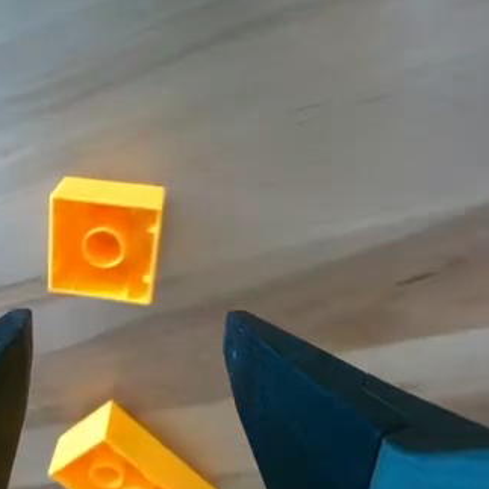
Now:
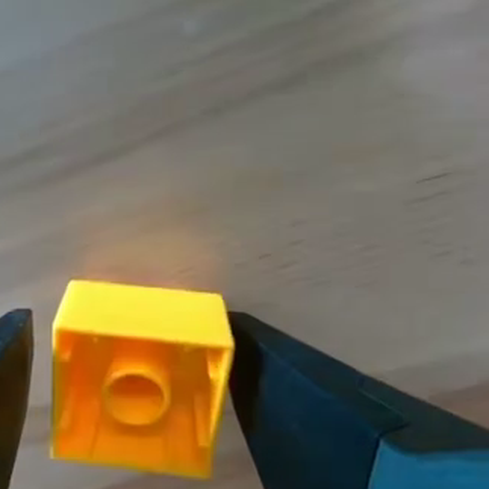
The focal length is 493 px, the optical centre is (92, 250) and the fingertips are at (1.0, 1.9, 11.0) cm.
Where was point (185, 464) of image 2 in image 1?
[131, 292]
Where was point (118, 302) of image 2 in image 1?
[97, 187]
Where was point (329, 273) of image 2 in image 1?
[239, 175]
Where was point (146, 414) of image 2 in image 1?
[110, 260]
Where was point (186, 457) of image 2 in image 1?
[133, 287]
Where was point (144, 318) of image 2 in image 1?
[111, 195]
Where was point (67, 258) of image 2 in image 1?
[67, 163]
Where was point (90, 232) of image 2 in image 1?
[82, 144]
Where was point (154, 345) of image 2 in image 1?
[115, 210]
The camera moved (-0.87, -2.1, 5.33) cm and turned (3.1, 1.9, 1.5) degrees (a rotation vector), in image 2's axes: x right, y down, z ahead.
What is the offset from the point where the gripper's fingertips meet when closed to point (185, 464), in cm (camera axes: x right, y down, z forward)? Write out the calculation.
Match in image 1: (131, 292)
Lens distortion: small
Corrected for the turn = (131, 292) rotated by (-3.1, -1.9, -1.5) degrees = (116, 318)
Shift in y = 318 - 464 = -146 px
Pixels from centre = 318 - 250 = 68 px
Depth = (focal length * move down - pixels from centre * move ahead) / shift = (493 * (-2.1) - 68 * 5.33) / (-146) = (-1035.3 - 362.44) / (-146) = -1397.74 / (-146) = 9.6 cm
Right of the camera = (x - centre x) * depth / focal length = (185 - 92) * 9.6 / 493 = 1.8 cm
Down from the camera = (y - centre y) * depth / focal length = (464 - 250) * 9.6 / 493 = 4.2 cm
From the fingertips = (right, down, depth) - fingertips = (1.8, 4.2, 9.6) - (1.0, 1.9, 11.0) = (0.8, 2.3, -1.4) cm
Is that point where the fingertips would close? maybe
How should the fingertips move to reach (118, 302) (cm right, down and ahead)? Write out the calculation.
Match in image 1: (97, 187)
Lens distortion: small
Corrected for the turn = (97, 187) rotated by (-3.1, -1.9, -1.5) degrees = (79, 214)
Shift in y = 214 - 302 = -88 px
Pixels from centre = 214 - 250 = -36 px
Depth = (focal length * move down - pixels from centre * move ahead) / shift = (493 * (-2.1) - (-36) * 5.33) / (-88) = (-1035.3 - (-191.88)) / (-88) = -843.42 / (-88) = 9.6 cm
Right of the camera = (x - centre x) * depth / focal length = (118 - 92) * 9.6 / 493 = 0.5 cm
Down from the camera = (y - centre y) * depth / focal length = (302 - 250) * 9.6 / 493 = 1.0 cm
From the fingertips = (right, down, depth) - fingertips = (0.5, 1.0, 9.6) - (1.0, 1.9, 11.0) = (-0.5, -0.9, -1.4) cm
Is that point where the fingertips would close? maybe
